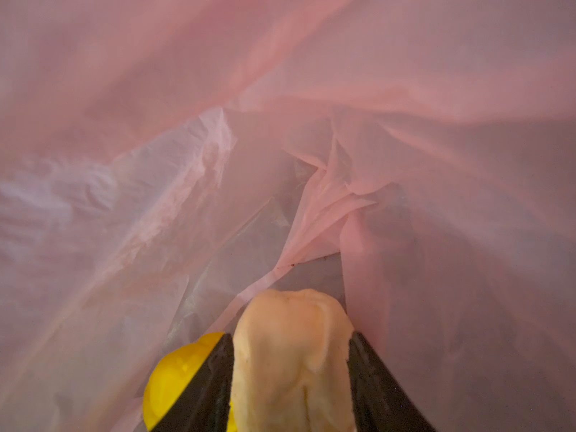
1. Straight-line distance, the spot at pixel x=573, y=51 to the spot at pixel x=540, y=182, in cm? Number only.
8.0
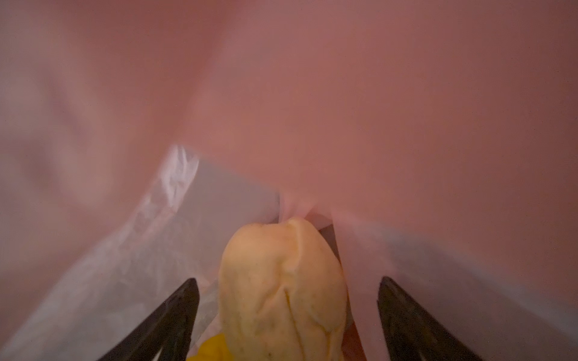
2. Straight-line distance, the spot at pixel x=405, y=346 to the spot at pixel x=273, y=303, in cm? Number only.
5.4
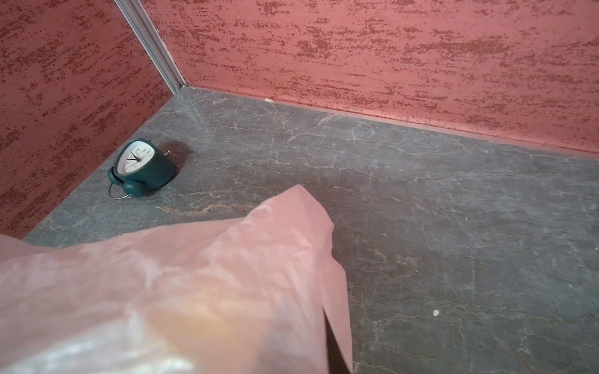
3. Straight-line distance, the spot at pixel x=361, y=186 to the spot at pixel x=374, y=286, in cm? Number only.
14.2
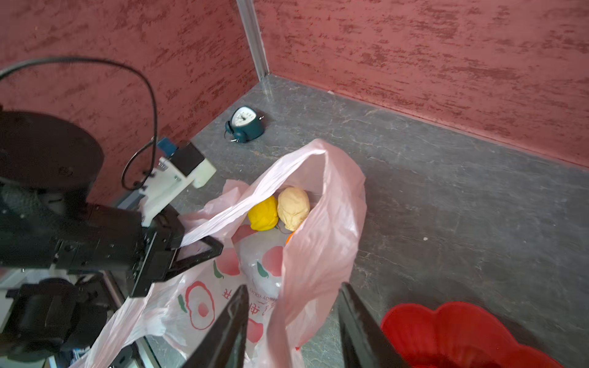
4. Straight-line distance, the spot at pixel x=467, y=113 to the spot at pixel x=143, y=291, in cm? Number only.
66.3
